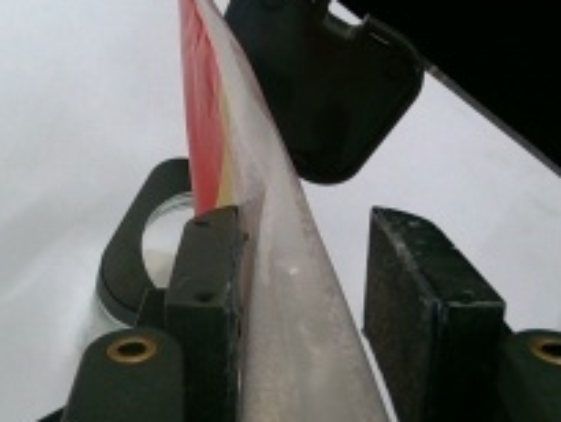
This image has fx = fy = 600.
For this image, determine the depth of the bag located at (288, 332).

8.7 cm.

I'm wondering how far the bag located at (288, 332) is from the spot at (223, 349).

1.3 cm.

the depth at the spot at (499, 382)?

7.7 cm.

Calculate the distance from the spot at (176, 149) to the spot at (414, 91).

17.4 cm.

